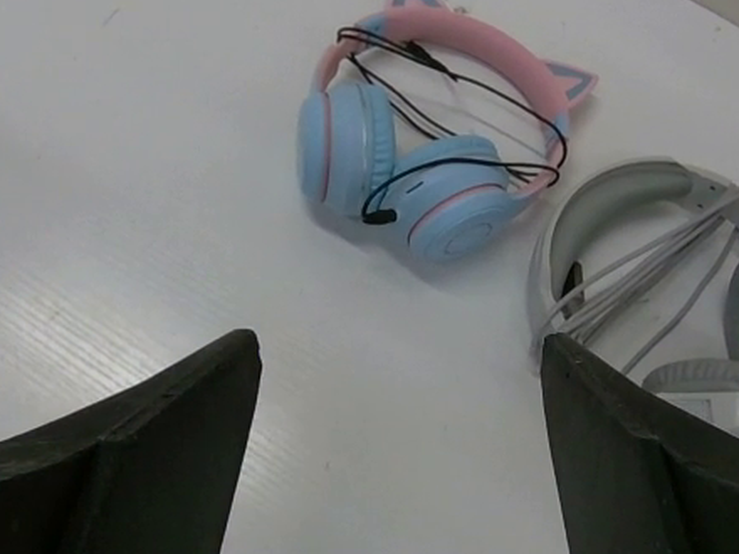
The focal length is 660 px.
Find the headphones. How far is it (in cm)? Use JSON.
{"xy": [444, 195], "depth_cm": 37.7}
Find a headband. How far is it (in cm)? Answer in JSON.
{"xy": [417, 15], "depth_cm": 48.5}
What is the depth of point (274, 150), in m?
0.453
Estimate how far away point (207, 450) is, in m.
0.115
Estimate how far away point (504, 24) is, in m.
0.532
